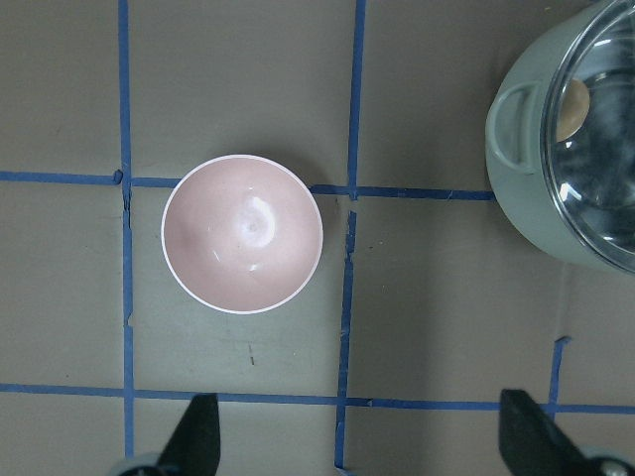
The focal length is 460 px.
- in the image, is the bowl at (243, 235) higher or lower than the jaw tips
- The bowl at (243, 235) is higher in the image.
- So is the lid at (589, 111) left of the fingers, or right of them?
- Right for the lid at (589, 111).
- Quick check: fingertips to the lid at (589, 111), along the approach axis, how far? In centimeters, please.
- Approximately 29.8 cm.
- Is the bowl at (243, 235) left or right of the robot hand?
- Going by the photo, left.
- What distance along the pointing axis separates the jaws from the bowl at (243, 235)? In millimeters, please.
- Around 332 mm to go.
